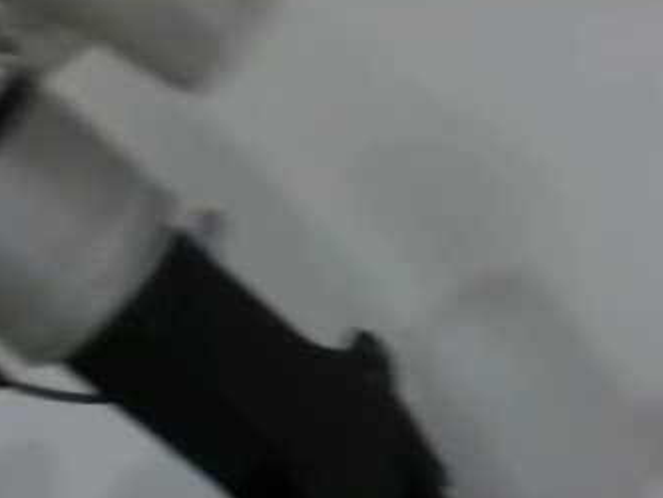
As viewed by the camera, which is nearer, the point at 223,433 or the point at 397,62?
the point at 223,433

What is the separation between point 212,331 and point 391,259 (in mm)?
255

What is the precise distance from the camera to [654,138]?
0.55 metres

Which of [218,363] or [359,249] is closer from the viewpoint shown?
[218,363]

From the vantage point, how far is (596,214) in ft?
1.76

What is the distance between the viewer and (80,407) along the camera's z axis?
569mm

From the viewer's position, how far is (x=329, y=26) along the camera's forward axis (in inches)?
27.41

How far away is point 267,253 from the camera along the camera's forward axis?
1.941 feet

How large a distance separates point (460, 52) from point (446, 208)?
111mm

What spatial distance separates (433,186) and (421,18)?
13.1cm

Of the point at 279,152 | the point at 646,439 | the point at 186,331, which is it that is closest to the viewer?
the point at 186,331

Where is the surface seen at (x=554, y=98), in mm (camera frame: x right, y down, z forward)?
(109, -74, 593)

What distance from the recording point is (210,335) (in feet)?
1.02

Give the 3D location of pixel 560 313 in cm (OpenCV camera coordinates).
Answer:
(9.6, 2.7, 50.5)

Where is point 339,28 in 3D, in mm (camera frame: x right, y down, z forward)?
(5, -125, 692)

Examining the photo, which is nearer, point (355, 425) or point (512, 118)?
point (355, 425)

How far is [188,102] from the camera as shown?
27.38 inches

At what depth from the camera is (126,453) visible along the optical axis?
53.8 centimetres

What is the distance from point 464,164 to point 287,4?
0.647ft

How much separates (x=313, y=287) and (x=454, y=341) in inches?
3.25

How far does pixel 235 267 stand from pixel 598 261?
0.586ft

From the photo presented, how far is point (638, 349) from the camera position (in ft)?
1.58

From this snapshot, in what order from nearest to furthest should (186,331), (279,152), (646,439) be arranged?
(186,331), (646,439), (279,152)
